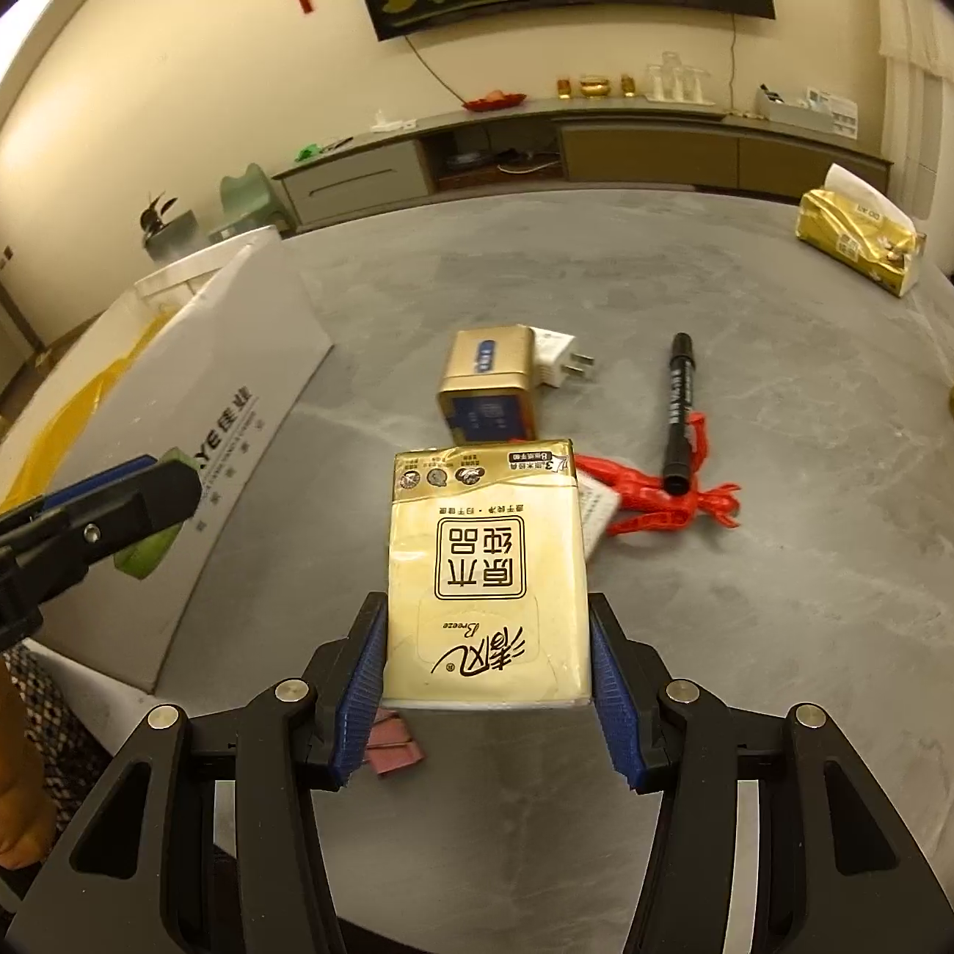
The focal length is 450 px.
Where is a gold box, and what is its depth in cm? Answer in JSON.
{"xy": [488, 388], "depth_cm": 22.0}
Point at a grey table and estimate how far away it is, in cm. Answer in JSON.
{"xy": [817, 551], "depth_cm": 17.8}
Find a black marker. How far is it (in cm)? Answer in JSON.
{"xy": [678, 410], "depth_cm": 21.7}
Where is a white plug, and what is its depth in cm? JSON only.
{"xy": [561, 360], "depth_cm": 26.8}
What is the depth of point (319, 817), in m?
0.156
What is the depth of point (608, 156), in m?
1.128
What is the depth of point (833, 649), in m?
0.149
